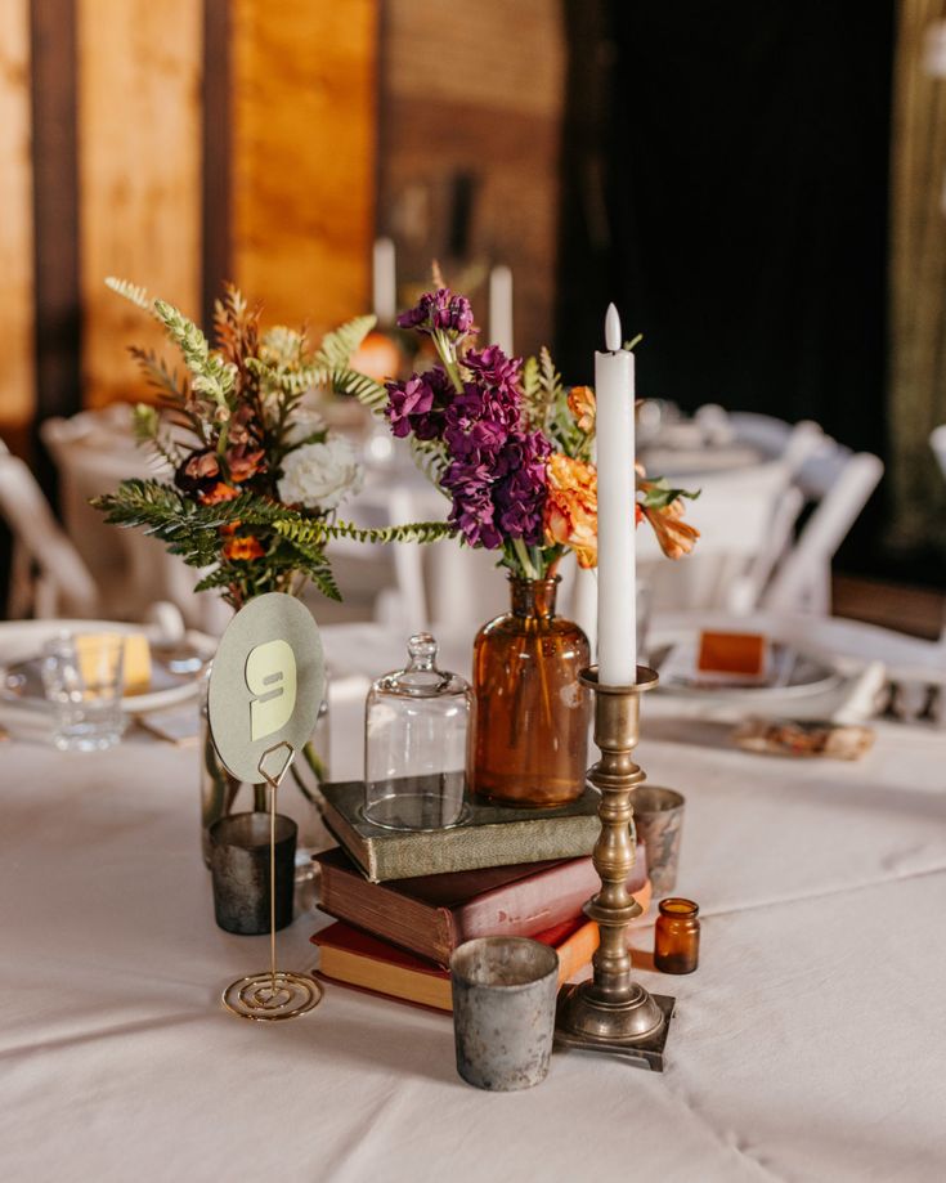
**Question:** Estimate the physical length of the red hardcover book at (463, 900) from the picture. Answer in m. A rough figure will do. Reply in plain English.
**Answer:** Judging from the image, the red hardcover book at (463, 900) is about 0.2 meters long.

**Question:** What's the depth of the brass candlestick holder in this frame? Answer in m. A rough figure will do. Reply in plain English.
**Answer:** The brass candlestick holder lies at roughly 1.2 meters from the camera.

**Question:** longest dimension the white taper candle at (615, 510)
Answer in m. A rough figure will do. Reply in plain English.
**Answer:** Judging from the image, the white taper candle at (615, 510) is about 0.2 meters long.

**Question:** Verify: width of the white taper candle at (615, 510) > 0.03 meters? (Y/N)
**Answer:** N

